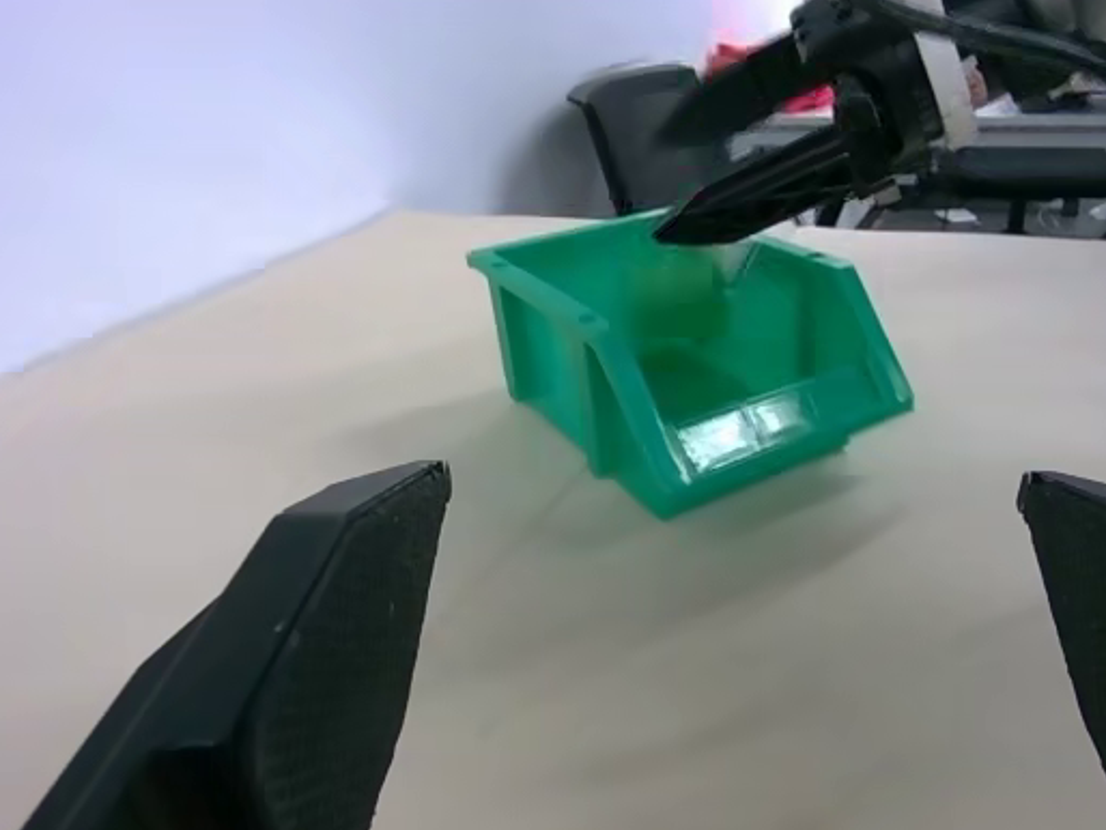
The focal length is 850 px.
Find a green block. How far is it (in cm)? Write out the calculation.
Location: (704, 370)
Edges: (525, 402), (855, 275)
Size in the image = sqrt((855 - 525)**2 + (402 - 275)**2) = 354 px
Actual size ~ 16.8 cm
Distance from the camera = focal length * actual size / size in the image = 850 * 16.8 / 354 = 40.3 cm
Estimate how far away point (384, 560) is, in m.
0.08
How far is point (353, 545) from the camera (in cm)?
7.2
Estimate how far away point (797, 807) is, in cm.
20.7
